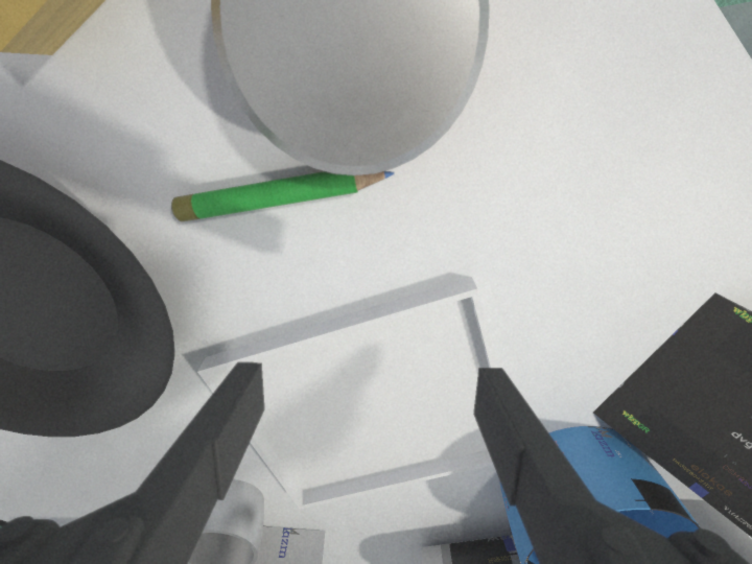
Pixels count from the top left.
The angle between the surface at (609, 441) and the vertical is 4 deg.
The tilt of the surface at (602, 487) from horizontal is 89 deg.
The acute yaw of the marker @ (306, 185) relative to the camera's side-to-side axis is 9 deg.
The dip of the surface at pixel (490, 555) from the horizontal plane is 77 deg.
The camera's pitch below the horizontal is 62 deg.
